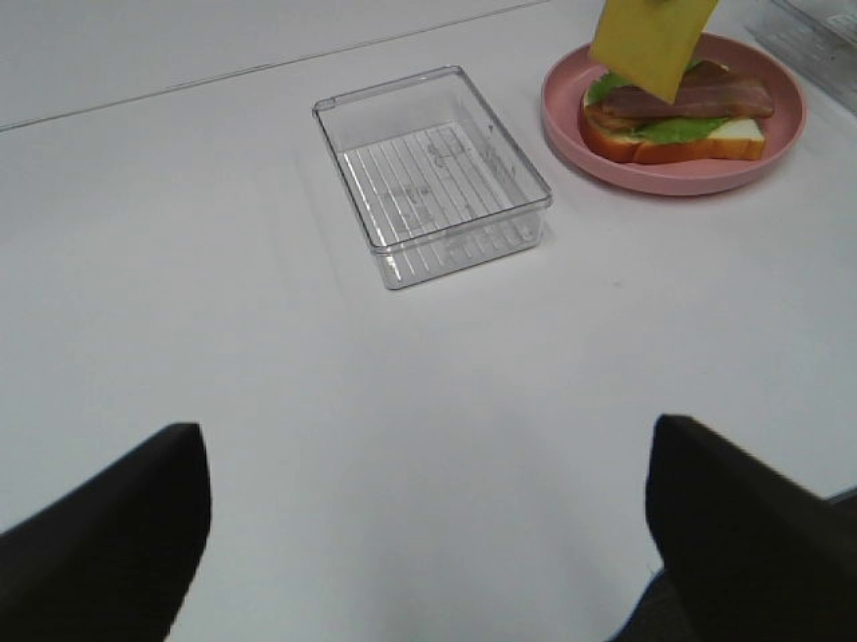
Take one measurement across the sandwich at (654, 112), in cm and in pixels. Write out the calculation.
Real span ≈ 15.1 cm
Edge pixels: (580, 116), (772, 108)
Span in pixels = sqrt((772 - 580)^2 + (116 - 108)^2) = 192 px
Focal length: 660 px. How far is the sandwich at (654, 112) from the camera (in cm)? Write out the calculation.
Distance = focal length * real span / span in pixels = 660 * 15.1 / 192 = 51.9 cm
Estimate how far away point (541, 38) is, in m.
0.680
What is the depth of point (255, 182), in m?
0.562
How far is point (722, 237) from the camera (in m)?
0.485
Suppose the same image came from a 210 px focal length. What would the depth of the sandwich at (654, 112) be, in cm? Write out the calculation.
Distance = focal length * real span / span in pixels = 210 * 15.1 / 192 = 16.5 cm
